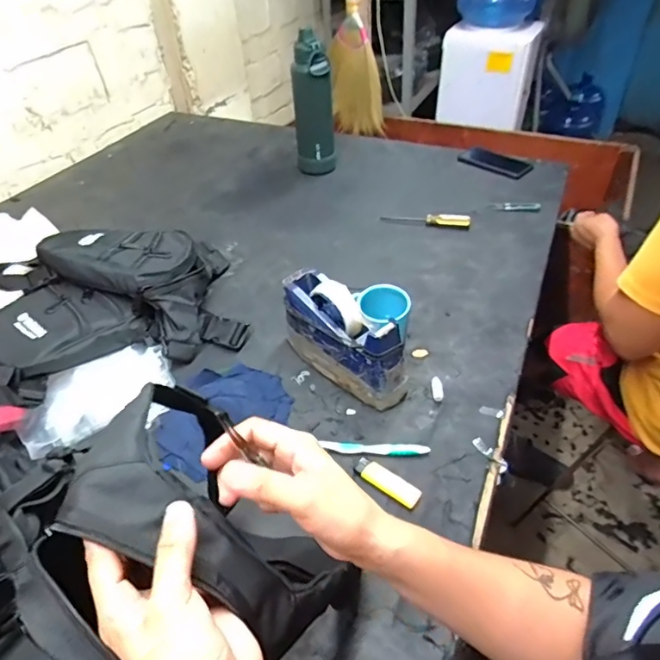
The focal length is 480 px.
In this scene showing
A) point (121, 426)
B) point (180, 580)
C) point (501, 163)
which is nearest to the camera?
point (180, 580)

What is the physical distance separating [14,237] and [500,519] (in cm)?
136.5

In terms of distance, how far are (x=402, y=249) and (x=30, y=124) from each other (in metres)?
0.994

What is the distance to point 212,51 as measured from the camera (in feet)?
5.024

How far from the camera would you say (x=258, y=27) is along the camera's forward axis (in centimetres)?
181.0

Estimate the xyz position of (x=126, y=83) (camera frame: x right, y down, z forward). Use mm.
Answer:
(-593, -718, 1395)

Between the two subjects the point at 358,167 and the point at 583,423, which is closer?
the point at 358,167

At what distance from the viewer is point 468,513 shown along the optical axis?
0.527m

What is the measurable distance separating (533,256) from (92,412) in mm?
791

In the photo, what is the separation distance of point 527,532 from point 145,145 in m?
1.532

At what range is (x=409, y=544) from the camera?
0.317 meters

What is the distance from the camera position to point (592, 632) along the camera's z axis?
0.325m

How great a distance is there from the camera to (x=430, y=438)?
601mm

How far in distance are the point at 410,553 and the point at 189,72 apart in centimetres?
158.8

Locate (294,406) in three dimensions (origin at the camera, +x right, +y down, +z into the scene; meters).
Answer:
(-0.049, 0.104, 0.654)

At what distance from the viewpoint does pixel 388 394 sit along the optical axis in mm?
628

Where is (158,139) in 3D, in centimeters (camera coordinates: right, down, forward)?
(-49.5, -55.3, 138.9)

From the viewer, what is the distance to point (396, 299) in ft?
2.279

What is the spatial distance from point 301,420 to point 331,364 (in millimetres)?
88

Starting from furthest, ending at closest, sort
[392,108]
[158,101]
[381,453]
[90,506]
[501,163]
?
1. [392,108]
2. [158,101]
3. [501,163]
4. [381,453]
5. [90,506]

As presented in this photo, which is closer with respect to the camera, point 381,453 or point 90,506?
point 90,506

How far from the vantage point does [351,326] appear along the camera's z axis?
2.080 feet

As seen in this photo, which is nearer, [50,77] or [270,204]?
[270,204]
